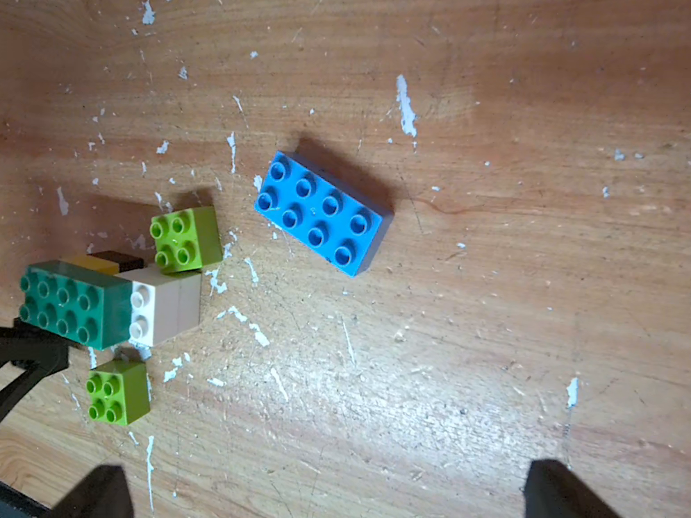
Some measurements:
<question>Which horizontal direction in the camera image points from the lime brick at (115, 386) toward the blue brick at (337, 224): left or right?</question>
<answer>right</answer>
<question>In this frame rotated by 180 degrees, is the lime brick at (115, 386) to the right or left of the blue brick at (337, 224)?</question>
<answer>right</answer>
